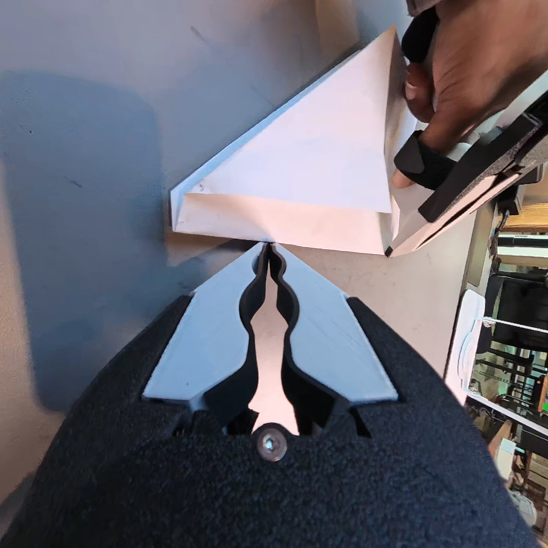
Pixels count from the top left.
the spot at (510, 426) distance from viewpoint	162.7cm
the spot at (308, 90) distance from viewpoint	14.8cm
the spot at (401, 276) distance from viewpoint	28.0cm
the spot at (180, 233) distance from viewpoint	12.1cm
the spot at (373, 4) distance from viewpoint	18.9cm
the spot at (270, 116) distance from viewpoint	14.2cm
